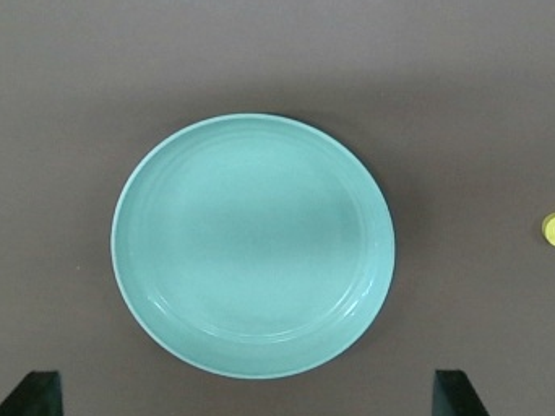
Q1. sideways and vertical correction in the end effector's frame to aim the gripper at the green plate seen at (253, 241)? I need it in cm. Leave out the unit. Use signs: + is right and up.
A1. (-1.6, -3.2)

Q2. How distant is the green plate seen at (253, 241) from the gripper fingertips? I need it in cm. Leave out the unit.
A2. 29.5

